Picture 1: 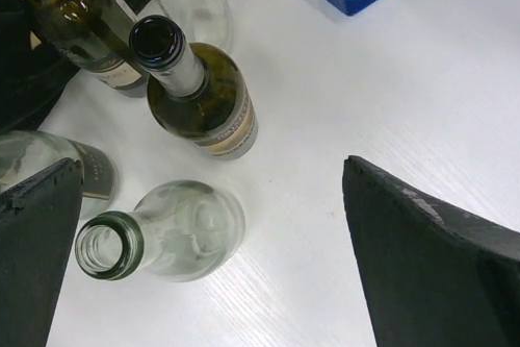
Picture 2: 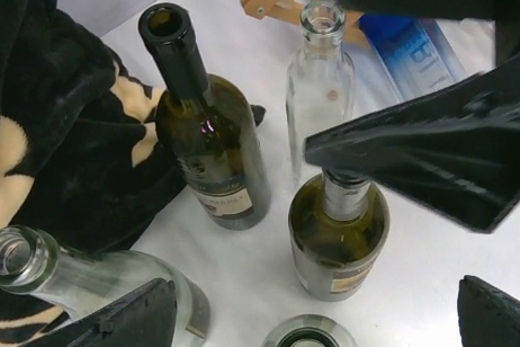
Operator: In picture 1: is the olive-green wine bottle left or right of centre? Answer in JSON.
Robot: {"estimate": "left"}
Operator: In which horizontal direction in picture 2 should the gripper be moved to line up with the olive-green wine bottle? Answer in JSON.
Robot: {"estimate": "right"}
